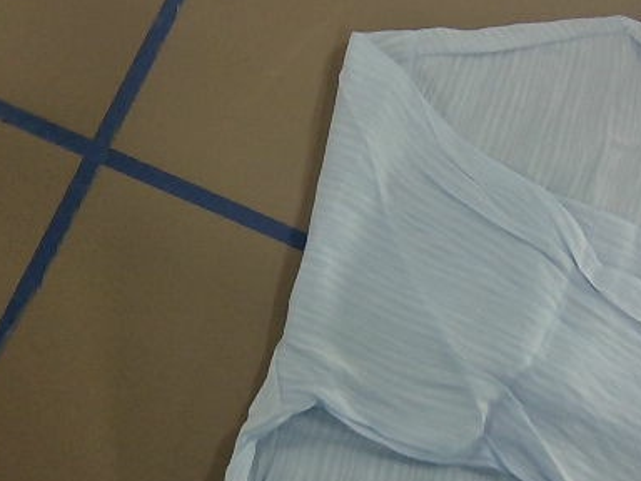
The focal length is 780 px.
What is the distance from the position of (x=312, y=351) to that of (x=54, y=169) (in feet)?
0.530

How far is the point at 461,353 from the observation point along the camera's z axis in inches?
16.14

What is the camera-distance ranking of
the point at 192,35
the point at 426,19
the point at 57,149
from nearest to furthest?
the point at 57,149 → the point at 192,35 → the point at 426,19

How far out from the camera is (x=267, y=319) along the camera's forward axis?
0.398m

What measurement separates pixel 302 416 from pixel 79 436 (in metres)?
0.108

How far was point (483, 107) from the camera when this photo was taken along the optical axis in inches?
17.74

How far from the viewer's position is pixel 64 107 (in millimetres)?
408

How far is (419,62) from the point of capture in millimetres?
450

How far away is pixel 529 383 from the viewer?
0.412 metres

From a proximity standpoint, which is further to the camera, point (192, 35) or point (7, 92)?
point (192, 35)

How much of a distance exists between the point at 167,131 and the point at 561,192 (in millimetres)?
223

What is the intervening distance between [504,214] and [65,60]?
0.252 metres

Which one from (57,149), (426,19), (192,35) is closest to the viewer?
(57,149)

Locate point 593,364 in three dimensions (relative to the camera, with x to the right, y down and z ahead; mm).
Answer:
(149, 68, 420)

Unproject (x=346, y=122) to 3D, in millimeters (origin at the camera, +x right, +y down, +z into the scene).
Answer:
(14, -65, 432)

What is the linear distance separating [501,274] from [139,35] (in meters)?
0.236

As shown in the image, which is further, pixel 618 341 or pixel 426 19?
pixel 426 19

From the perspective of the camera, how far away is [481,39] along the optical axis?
18.20 inches

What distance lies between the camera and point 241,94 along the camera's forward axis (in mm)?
427

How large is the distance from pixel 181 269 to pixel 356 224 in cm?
9.5

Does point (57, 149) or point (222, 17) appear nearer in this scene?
point (57, 149)

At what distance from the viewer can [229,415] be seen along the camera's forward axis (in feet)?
1.256

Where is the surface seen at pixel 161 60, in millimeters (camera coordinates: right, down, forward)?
(-86, -97, 424)
